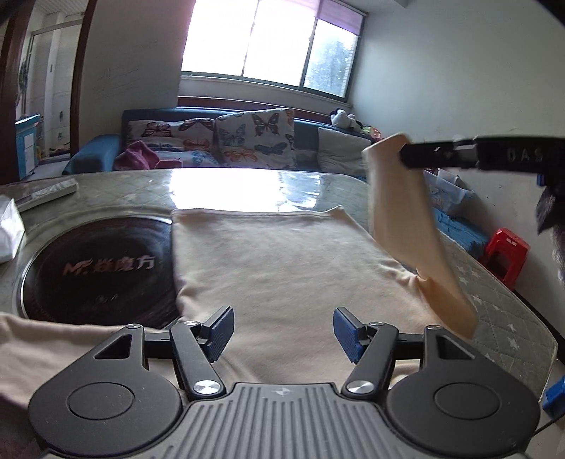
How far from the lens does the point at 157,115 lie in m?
1.478

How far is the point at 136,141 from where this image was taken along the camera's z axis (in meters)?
1.381

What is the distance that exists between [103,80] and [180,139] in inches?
31.97

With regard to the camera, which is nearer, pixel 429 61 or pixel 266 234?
pixel 266 234

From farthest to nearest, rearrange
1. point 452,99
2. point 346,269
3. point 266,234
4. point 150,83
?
point 452,99
point 150,83
point 266,234
point 346,269

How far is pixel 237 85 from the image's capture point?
2210 mm

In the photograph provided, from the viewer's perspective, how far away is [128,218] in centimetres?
32.2

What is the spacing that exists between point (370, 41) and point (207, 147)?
2.466 meters

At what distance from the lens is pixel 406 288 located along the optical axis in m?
0.286

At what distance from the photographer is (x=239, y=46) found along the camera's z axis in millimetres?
2064

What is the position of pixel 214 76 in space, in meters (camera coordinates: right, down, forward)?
(-0.700, -1.709, 2.133)

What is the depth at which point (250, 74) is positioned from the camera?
230.4 cm

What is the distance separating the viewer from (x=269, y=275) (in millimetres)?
270

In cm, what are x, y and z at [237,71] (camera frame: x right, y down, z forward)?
(-49.4, -183.5, 223.4)

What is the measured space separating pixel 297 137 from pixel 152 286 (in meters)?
2.024

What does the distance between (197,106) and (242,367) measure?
2.272 metres

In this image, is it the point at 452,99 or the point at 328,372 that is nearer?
the point at 328,372

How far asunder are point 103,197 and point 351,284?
1.331ft

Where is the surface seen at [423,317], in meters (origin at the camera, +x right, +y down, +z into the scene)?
(0.149, 0.074, 0.245)

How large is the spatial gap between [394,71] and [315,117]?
3.435 ft

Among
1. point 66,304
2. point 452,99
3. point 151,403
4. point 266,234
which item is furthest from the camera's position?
point 452,99

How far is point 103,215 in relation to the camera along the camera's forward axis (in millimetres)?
314

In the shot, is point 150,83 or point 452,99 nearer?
point 150,83
